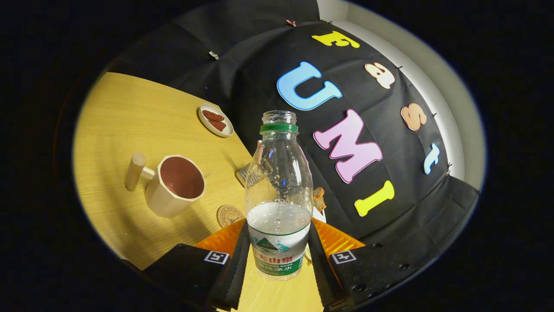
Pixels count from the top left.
What depth does the camera see point (242, 71) at? No need to be exact. Tell me briefly.
Roughly 696mm from the viewpoint.

Find the distance between point (294, 149) and the camera. No need to be exact. Answer in a sentence.
It's roughly 108mm from the lens.

closer one? point (345, 123) / point (173, 211)
Answer in a sentence.
It's point (173, 211).

